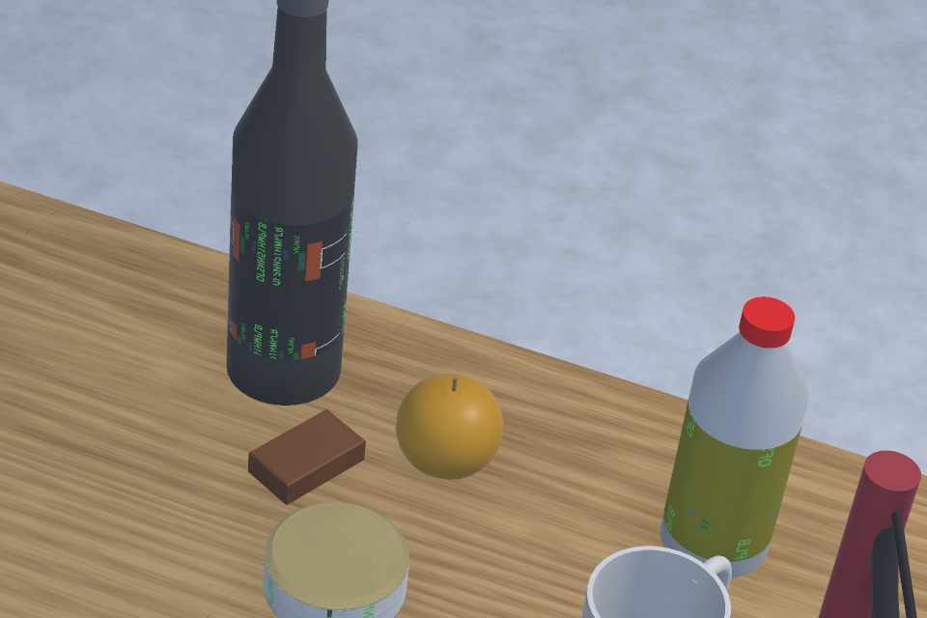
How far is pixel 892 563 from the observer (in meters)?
0.967

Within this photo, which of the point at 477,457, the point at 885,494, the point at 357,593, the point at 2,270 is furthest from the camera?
the point at 2,270

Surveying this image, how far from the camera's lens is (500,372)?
144.3 centimetres

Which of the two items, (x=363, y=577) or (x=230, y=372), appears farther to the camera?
(x=230, y=372)

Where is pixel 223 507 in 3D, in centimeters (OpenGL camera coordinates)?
(-14.8, -12.2, -132.5)

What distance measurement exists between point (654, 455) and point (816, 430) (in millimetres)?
1005

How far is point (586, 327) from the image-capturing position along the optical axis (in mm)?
2460

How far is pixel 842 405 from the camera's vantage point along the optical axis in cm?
240.0

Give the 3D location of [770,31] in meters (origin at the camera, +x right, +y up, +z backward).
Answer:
(0.424, 0.384, -2.975)

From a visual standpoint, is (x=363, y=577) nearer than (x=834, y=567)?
No

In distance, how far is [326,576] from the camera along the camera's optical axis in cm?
124.3

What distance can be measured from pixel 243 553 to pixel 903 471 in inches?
18.89

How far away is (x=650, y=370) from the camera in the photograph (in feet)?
7.922

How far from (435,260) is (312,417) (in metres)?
1.170

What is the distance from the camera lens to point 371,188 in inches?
103.18

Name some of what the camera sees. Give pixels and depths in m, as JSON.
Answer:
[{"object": "can", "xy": [335, 564], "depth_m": 1.251}]

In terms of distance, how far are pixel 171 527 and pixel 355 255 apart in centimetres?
122.9

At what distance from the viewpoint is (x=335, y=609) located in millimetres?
1231
